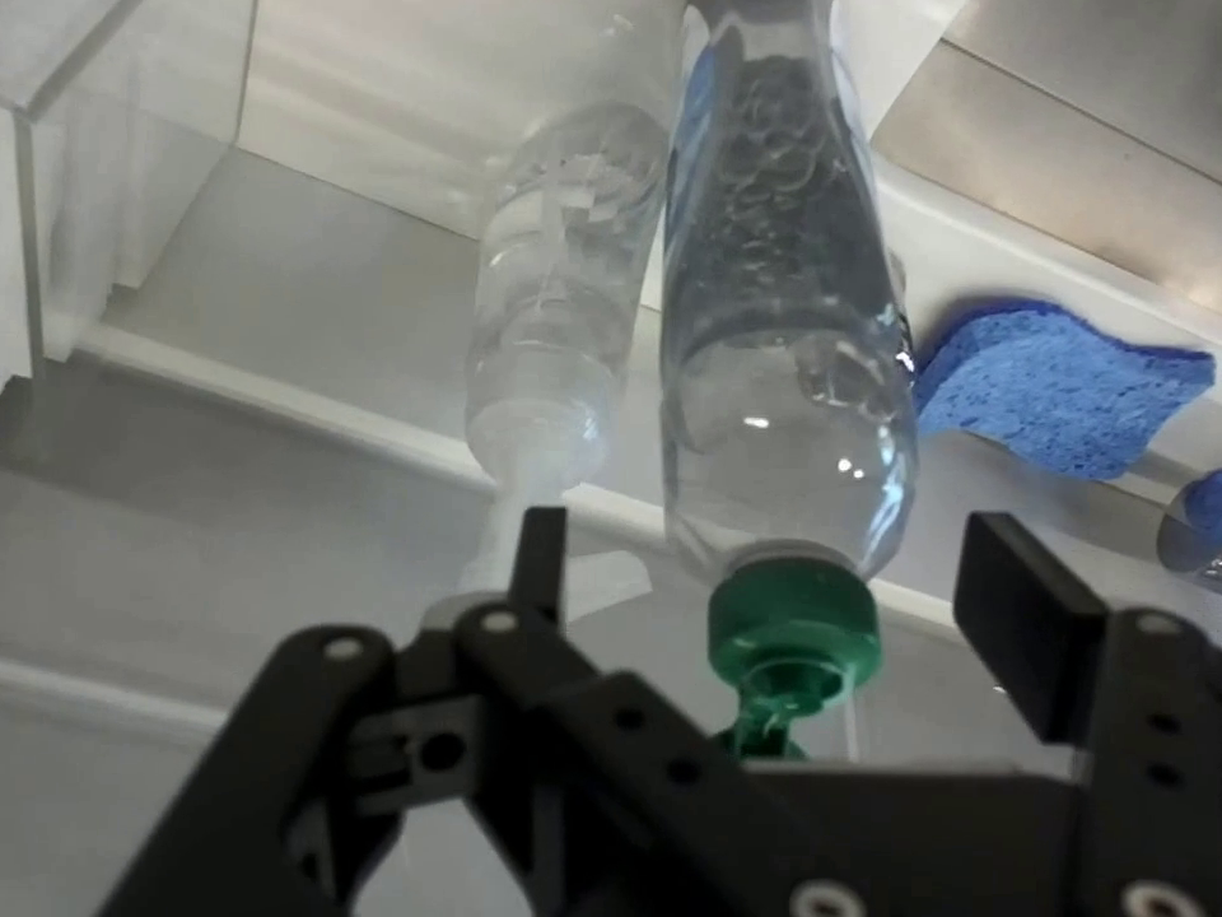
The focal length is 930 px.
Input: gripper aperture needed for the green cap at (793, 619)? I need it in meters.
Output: 0.030
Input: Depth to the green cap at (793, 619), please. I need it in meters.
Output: 0.159
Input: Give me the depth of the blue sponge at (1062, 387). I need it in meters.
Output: 0.384
